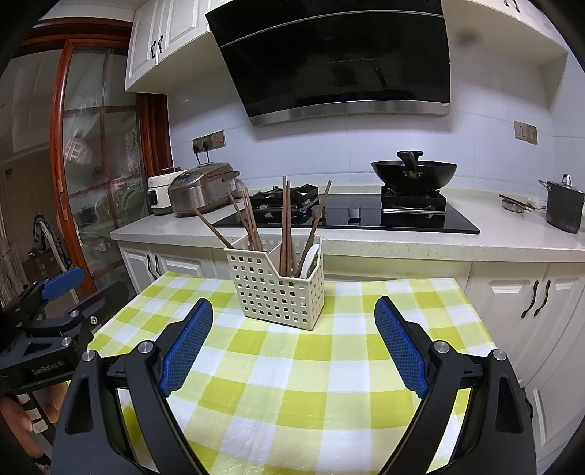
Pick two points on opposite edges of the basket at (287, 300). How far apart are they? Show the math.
Physical size ≈ 16.1 cm
Edge pixels: (274, 234), (274, 322)
Size in pixels = 322 - 234 = 88 px
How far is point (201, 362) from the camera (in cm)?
30.9
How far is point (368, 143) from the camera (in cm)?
91.4
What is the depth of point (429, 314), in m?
0.351
